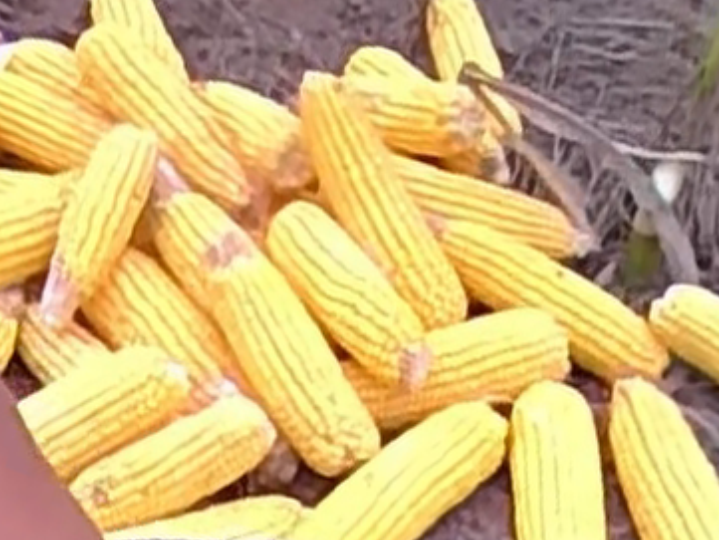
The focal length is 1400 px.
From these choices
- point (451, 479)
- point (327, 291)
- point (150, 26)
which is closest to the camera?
point (451, 479)

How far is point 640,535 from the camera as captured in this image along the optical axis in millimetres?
868

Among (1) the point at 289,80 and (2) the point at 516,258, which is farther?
(1) the point at 289,80

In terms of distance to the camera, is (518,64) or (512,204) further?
(518,64)

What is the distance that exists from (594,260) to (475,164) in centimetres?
12.4

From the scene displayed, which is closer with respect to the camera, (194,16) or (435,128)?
(435,128)

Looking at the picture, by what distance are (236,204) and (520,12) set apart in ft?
1.373

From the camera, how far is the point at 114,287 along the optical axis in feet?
3.205

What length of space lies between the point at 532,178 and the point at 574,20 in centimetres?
25.3

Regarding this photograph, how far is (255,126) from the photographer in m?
1.084

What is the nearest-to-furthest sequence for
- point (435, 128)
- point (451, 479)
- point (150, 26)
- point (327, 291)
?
point (451, 479)
point (327, 291)
point (435, 128)
point (150, 26)

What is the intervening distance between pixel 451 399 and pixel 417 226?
0.139 meters

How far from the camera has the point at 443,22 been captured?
4.096 feet

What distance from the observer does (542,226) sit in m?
1.049

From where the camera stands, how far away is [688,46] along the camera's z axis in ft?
4.144

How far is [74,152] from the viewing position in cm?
109.8

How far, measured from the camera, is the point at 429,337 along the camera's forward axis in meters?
0.954

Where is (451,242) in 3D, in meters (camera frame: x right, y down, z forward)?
(0.066, -0.020, 1.004)

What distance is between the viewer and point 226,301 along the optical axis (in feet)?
3.072

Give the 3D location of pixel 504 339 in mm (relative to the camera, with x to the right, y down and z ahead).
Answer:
(98, 47, 944)

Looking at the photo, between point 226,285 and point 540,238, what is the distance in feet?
0.847

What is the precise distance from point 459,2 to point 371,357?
44.5 centimetres

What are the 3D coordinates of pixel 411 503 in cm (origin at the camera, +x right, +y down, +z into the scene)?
(3.3, 14.6, 87.6)
